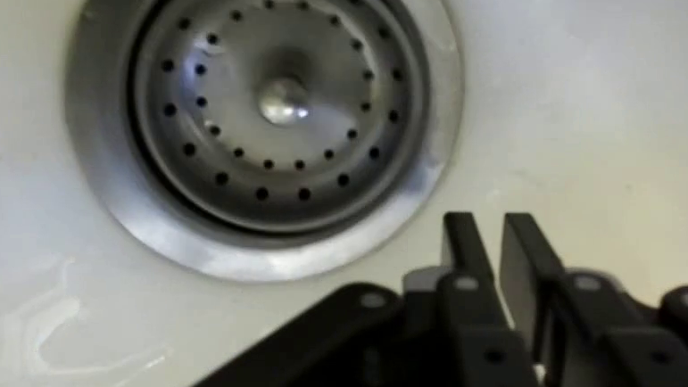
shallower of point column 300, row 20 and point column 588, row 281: point column 588, row 281
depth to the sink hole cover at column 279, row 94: 0.188 m
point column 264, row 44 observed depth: 0.182 m
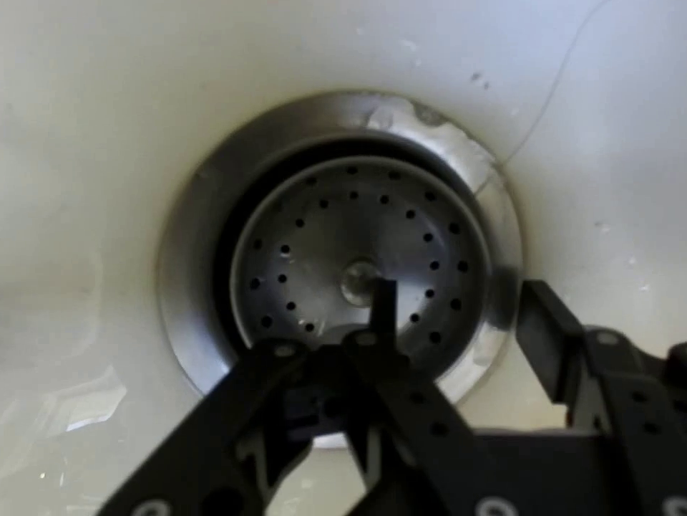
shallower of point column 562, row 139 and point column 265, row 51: point column 265, row 51
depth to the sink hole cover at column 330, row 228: 0.155 m
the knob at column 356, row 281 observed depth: 0.160 m
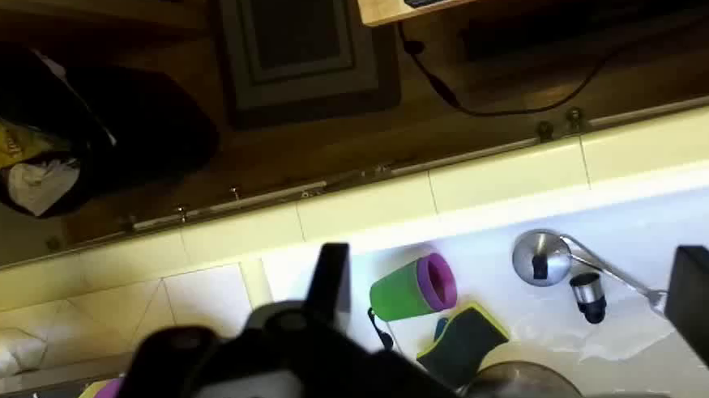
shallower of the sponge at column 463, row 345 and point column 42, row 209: the sponge at column 463, row 345
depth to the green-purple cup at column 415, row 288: 0.747 m
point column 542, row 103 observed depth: 1.387 m
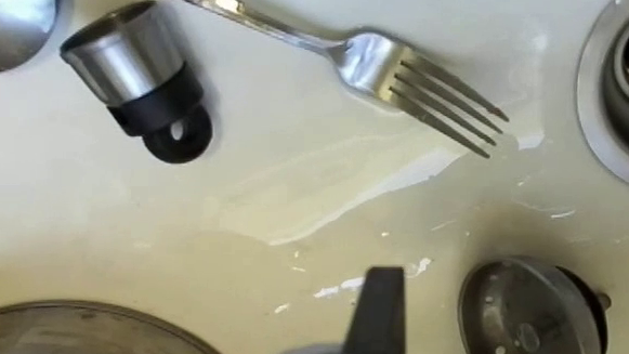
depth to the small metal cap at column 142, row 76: 0.321 m
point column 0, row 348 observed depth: 0.375 m
